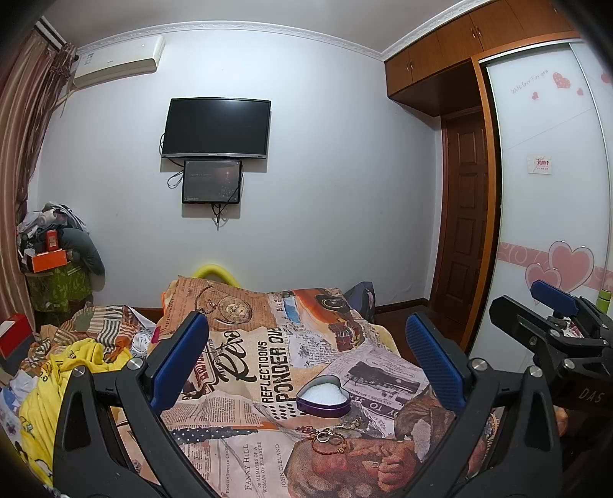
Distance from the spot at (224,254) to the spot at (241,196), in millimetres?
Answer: 420mm
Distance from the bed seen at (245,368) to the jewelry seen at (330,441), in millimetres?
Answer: 269mm
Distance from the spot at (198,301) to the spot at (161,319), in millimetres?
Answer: 159mm
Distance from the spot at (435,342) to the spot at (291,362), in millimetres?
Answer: 507mm
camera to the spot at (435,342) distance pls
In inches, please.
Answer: 3.3in
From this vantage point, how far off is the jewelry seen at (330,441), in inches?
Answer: 11.3in
